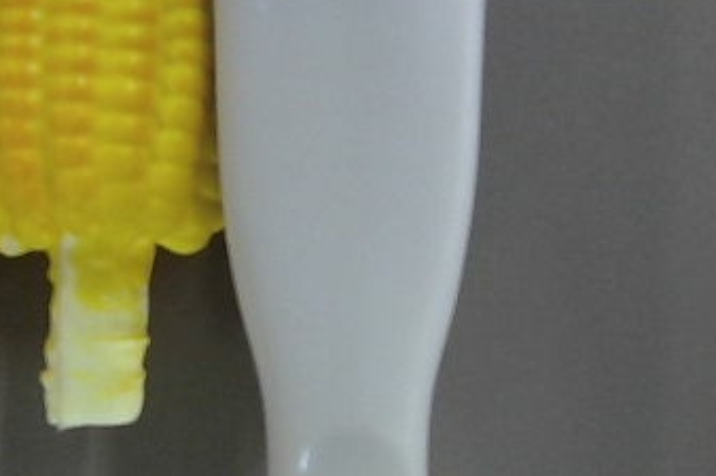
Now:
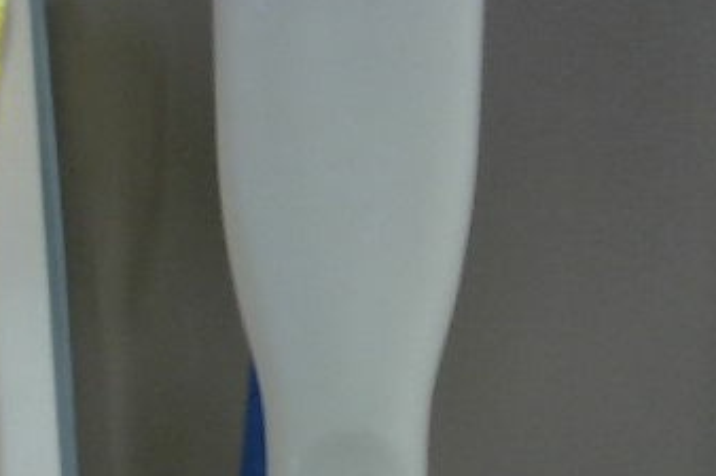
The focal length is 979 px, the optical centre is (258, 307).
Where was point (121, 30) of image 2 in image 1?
out of view
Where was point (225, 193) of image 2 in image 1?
moved
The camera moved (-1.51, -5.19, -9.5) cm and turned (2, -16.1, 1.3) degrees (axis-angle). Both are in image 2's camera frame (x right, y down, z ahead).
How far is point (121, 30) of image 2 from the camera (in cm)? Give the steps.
Match in image 1: out of view, so can't triangulate
Depth: about 28.9 cm
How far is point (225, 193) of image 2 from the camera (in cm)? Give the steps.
Match in image 1: it moved, so can't triangulate
Depth: about 13.0 cm
